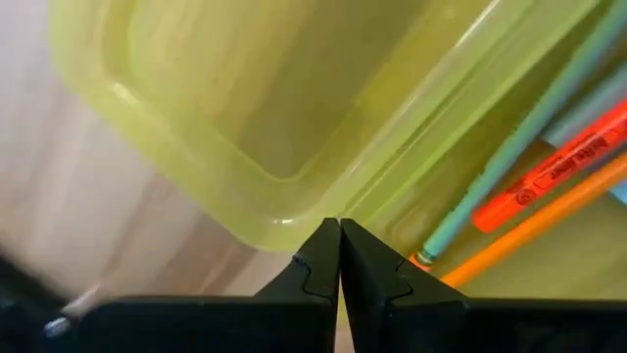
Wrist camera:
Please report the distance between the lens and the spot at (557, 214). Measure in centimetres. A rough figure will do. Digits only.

13

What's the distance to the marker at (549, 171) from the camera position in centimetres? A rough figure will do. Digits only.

12

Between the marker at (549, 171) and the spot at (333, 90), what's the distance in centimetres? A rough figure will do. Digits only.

9

